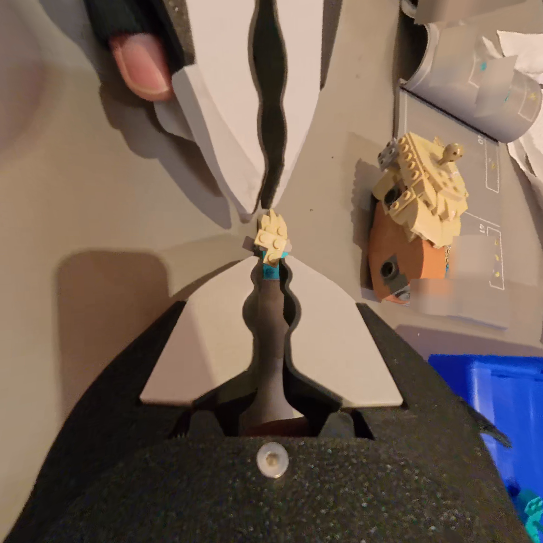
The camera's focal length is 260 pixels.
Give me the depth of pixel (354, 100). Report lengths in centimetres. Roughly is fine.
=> 21
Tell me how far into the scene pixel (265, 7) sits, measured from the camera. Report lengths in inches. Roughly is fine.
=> 4
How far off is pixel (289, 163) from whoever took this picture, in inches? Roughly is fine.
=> 5
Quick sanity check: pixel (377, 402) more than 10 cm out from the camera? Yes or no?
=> No
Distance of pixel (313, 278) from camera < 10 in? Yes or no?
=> Yes
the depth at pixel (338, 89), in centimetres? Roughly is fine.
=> 21
